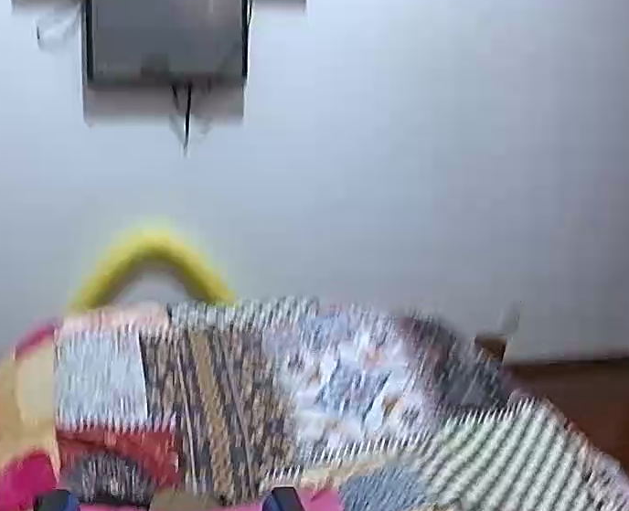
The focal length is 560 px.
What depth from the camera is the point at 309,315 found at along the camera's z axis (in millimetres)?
910

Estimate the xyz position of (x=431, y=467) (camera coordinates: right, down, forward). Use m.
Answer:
(0.141, 0.231, 0.601)

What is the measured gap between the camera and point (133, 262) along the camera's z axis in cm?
147.6

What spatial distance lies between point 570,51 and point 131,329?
5.963 ft

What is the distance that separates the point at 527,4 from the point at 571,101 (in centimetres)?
37.8

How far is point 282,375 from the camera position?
0.792 meters

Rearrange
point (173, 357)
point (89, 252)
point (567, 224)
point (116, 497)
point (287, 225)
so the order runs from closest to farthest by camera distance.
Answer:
point (116, 497) → point (173, 357) → point (89, 252) → point (287, 225) → point (567, 224)

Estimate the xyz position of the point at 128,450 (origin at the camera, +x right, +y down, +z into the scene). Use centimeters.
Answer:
(-22.1, 23.3, 62.0)

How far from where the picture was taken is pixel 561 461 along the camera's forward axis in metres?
0.655

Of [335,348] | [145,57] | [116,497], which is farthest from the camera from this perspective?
[145,57]

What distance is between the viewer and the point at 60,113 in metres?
1.323

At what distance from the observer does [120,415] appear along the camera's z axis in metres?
0.651

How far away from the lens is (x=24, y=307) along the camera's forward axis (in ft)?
4.640

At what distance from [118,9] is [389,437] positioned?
45.13 inches

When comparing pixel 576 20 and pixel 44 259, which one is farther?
pixel 576 20

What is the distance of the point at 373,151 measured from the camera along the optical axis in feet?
5.423

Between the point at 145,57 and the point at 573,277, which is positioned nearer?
the point at 145,57

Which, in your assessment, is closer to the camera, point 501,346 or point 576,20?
point 501,346

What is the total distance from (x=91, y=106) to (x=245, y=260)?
609 mm

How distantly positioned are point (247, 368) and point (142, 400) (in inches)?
6.48

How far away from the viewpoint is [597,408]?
1991 mm

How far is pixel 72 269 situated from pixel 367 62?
1024mm

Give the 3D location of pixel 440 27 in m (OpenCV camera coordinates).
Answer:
(0.416, -0.704, 1.615)
